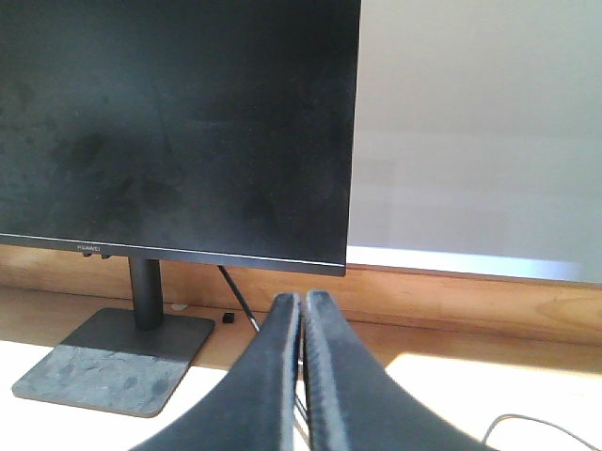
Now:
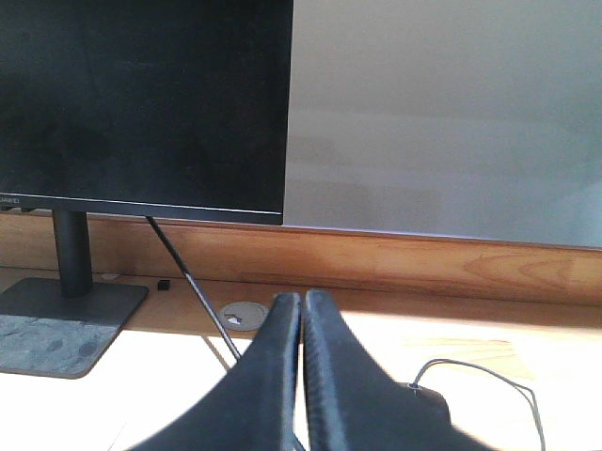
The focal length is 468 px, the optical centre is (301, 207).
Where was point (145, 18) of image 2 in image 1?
[214, 81]
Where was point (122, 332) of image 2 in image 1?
[191, 368]
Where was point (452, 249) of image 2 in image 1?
[524, 290]
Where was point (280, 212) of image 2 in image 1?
[343, 264]
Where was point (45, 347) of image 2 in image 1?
[122, 383]
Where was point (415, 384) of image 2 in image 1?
[484, 444]
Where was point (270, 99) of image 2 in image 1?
[334, 154]
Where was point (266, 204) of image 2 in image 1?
[329, 256]
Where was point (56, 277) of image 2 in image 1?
[130, 308]
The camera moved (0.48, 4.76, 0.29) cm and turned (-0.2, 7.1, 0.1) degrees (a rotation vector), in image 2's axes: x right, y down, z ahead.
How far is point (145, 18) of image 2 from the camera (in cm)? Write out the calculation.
In image 1: (214, 81)
Lens distortion: small
Without the rotation = (214, 81) rotated by (0.2, -7.1, -0.1) degrees = (152, 75)
Shift in y = 75 − 18 = 57 px
Pixels from centre = 75 − 207 = -132 px
Depth = (focal length × move down − pixels from centre × move ahead) / shift = (468 × 4.76 − (-132) × 0.29) / 57 = (2227.68 − (-38.28)) / 57 = 2265.96 / 57 = 39.8 cm
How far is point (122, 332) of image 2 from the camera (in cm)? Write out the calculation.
In image 1: (191, 368)
Lens distortion: small
Without the rotation = (191, 368) rotated by (0.2, -7.1, -0.1) degrees = (128, 373)
Shift in y = 373 − 332 = 41 px
Pixels from centre = 373 − 207 = 166 px
Depth = (focal length × move down − pixels from centre × move ahead) / shift = (468 × 4.76 − 166 × 0.29) / 41 = (2227.68 − 48.14) / 41 = 2179.54 / 41 = 53.2 cm
